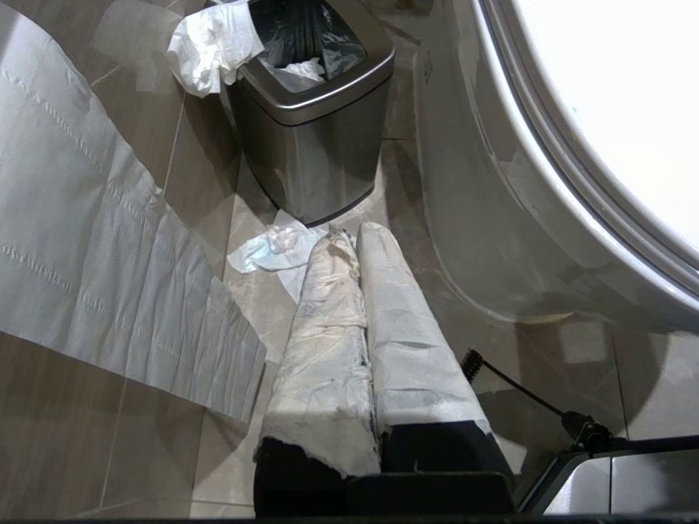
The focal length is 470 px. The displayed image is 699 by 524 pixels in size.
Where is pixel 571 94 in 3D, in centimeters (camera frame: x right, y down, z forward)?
(15.6, -11.8, 35.2)

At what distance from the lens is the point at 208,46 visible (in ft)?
1.923

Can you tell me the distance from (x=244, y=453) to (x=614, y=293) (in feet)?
1.692

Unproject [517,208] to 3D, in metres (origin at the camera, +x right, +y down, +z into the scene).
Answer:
(0.150, -0.047, 0.441)

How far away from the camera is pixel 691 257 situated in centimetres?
31.8

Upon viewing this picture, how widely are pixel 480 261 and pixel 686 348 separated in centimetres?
36.5

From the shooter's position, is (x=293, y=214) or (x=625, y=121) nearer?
(x=625, y=121)

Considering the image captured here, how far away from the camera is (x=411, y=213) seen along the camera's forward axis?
2.759 feet

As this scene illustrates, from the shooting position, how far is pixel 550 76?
0.358 metres

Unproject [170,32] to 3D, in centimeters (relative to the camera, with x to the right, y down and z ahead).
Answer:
(-21.2, -27.1, 54.7)

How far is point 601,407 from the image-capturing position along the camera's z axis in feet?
2.220

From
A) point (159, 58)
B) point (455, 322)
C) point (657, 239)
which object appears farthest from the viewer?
point (455, 322)

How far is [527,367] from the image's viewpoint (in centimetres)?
70.2

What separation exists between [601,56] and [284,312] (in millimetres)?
542

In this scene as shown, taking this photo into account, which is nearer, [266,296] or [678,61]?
[678,61]

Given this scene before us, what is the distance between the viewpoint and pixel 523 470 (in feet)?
2.109

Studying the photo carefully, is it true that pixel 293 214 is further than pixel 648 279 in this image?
Yes

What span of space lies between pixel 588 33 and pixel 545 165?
11.0 centimetres

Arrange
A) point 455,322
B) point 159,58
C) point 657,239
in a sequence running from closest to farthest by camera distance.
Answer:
point 657,239, point 159,58, point 455,322

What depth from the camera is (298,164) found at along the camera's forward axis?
0.682 metres

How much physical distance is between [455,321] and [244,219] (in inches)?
15.75

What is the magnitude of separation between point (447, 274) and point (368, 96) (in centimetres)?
28.9

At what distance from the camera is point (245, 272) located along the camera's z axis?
79.0cm
